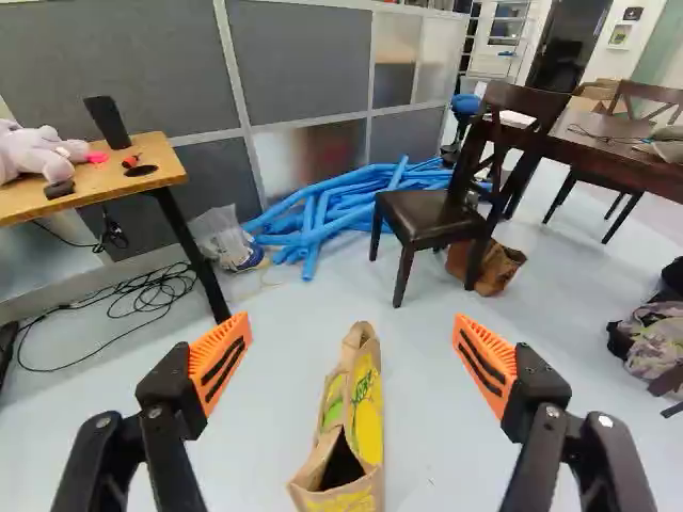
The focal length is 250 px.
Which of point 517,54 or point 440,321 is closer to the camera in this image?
point 440,321

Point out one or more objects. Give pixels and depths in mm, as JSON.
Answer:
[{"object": "bag", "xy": [366, 415], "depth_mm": 778}]

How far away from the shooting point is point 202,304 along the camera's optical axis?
50.92 inches

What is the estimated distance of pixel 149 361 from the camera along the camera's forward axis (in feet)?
3.494

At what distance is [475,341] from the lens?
0.486 feet

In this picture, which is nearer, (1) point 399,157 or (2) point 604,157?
(2) point 604,157

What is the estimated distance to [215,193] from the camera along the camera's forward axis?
4.696 feet

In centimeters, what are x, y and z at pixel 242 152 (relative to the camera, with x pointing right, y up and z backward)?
(-59.6, 63.9, -141.9)

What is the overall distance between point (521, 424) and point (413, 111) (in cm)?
234.9

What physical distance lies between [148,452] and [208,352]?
0.165 feet

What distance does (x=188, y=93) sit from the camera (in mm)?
1145

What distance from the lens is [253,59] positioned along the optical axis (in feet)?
4.076

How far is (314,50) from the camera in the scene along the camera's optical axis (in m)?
1.378

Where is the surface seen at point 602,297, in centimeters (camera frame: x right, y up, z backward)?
(140.1, -17.0, -138.0)

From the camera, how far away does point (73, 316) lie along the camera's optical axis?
123.1 centimetres

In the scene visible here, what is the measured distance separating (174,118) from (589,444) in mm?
1580

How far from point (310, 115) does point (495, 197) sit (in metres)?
1.159

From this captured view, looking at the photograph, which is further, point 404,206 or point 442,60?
point 442,60
